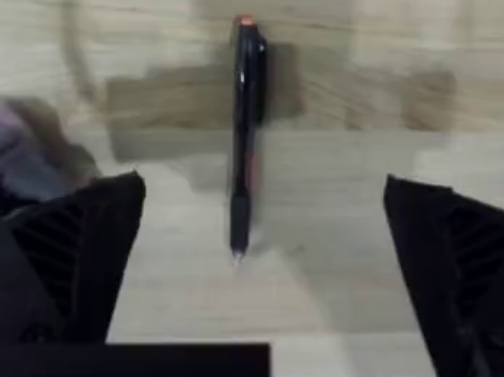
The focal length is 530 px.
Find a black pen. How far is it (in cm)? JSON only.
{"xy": [250, 47], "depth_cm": 26.8}
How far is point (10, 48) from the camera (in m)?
0.267
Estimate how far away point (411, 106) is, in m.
0.295
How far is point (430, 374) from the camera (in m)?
0.360
